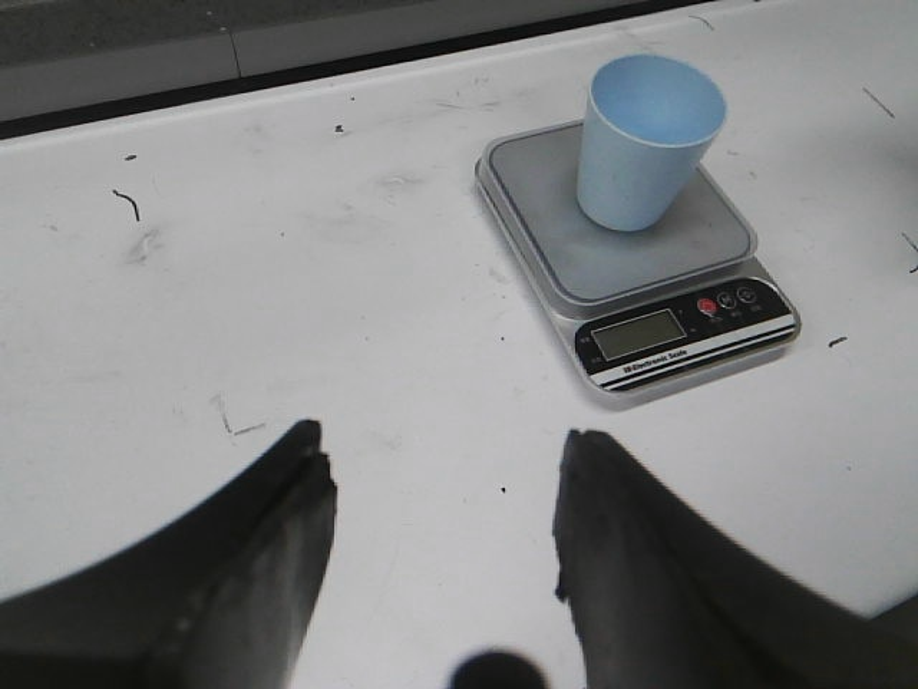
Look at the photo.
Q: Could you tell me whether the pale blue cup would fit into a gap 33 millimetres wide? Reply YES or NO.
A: NO
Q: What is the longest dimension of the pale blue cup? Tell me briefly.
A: Approximately 99 millimetres.
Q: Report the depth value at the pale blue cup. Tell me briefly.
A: Estimated at 425 millimetres.
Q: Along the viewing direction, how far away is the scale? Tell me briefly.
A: It's 428 millimetres away.
